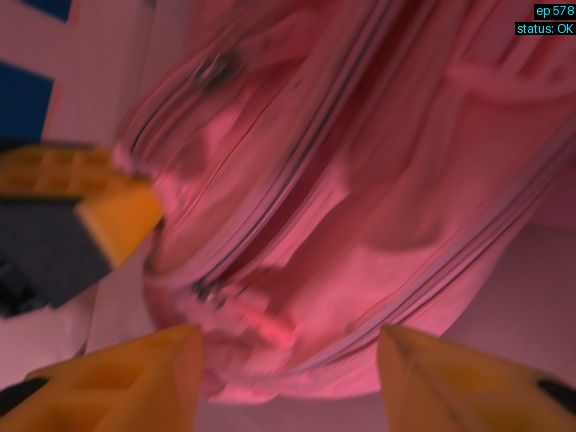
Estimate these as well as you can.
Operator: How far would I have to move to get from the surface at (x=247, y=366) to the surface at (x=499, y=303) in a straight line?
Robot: Roughly 0.118 m
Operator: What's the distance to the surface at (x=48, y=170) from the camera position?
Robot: Roughly 0.140 m
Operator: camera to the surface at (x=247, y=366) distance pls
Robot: Roughly 0.147 m
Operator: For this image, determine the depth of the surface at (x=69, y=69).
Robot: Roughly 0.640 m
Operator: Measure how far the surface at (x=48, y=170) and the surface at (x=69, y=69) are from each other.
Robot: Roughly 0.634 m
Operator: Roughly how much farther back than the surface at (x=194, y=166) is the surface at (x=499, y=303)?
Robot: Roughly 0.031 m
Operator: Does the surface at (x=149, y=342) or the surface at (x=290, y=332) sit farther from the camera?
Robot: The surface at (x=290, y=332)
